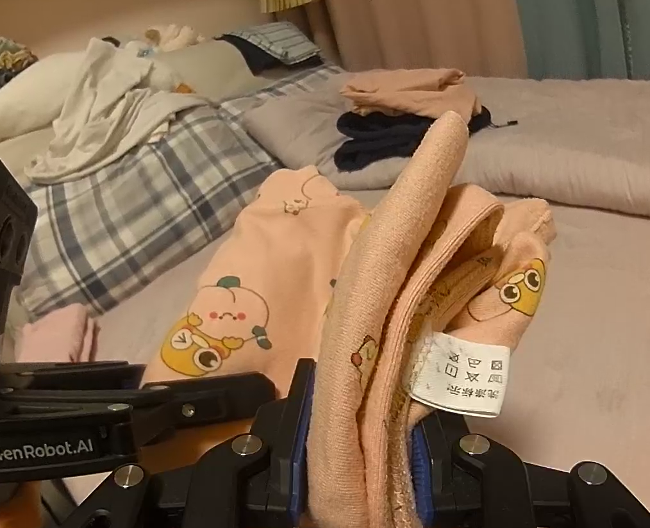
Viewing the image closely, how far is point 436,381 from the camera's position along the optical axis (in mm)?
93

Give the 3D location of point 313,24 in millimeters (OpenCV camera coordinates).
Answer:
(-50, -712, 1040)

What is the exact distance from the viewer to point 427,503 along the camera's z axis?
68 millimetres

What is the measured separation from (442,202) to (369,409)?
54 millimetres

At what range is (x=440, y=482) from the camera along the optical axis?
0.230 feet

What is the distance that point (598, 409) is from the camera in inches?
8.62

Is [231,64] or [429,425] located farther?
[231,64]

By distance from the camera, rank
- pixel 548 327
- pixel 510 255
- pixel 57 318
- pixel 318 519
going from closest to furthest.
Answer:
pixel 318 519 < pixel 510 255 < pixel 548 327 < pixel 57 318

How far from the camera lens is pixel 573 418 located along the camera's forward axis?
22.0 centimetres

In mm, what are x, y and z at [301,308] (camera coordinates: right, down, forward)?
(-10, 19, 171)

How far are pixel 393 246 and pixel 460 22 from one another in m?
1.027

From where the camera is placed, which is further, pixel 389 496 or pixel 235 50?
pixel 235 50

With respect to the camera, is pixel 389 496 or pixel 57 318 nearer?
pixel 389 496

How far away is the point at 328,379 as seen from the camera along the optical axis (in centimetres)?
8.6

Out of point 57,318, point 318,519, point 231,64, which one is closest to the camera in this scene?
point 318,519

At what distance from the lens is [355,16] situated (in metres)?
0.971

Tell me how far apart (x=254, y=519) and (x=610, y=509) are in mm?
69

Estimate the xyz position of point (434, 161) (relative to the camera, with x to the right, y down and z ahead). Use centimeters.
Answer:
(2.7, -2.6, 9.7)

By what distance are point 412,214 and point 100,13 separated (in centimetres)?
108.9

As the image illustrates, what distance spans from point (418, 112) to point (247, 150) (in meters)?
0.343

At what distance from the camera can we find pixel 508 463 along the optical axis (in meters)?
0.068

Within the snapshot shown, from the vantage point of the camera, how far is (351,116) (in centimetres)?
58.9

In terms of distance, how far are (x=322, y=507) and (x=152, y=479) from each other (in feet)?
0.124
